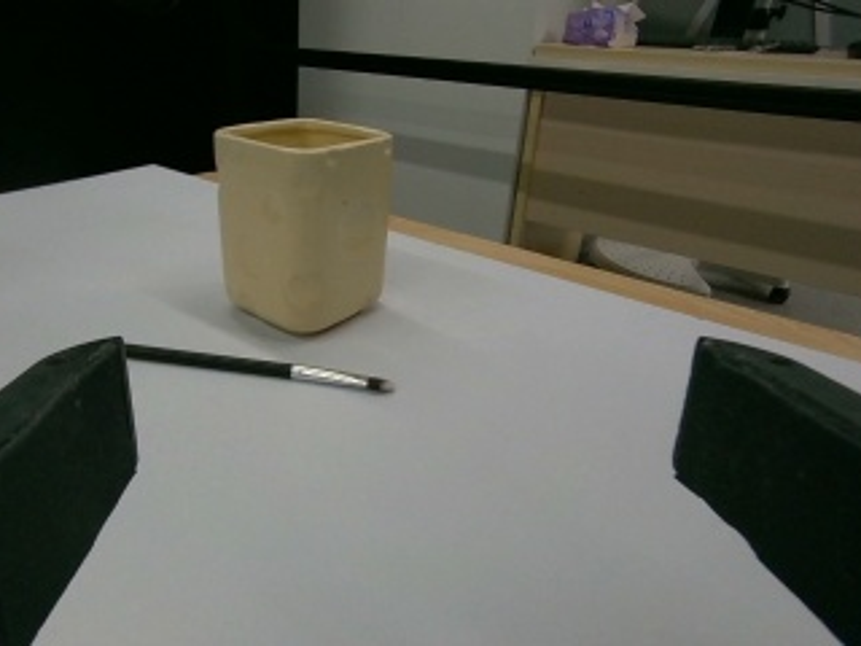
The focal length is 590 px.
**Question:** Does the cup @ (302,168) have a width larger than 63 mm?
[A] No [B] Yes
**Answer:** B

